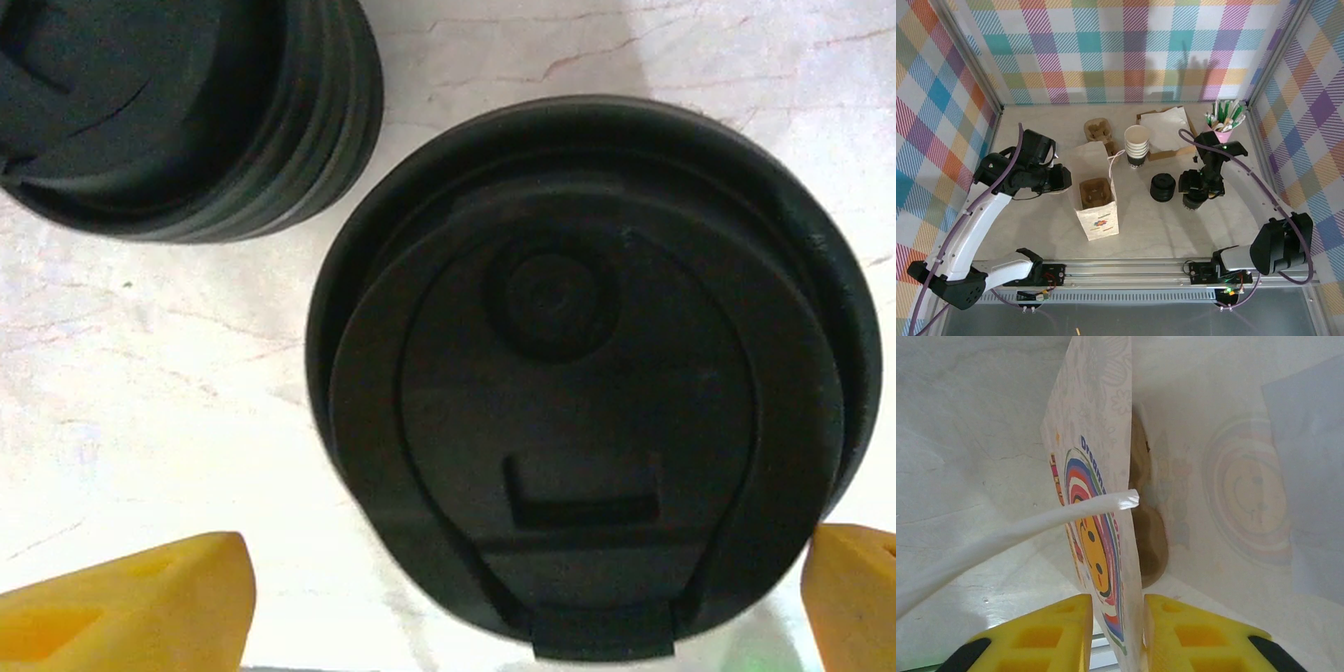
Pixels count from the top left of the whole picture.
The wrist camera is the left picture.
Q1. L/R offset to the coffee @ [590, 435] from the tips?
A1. 0.3 in right

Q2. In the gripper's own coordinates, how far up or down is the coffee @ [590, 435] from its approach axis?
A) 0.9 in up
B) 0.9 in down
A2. A) 0.9 in up

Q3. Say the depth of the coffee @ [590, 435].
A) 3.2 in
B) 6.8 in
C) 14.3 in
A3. A) 3.2 in

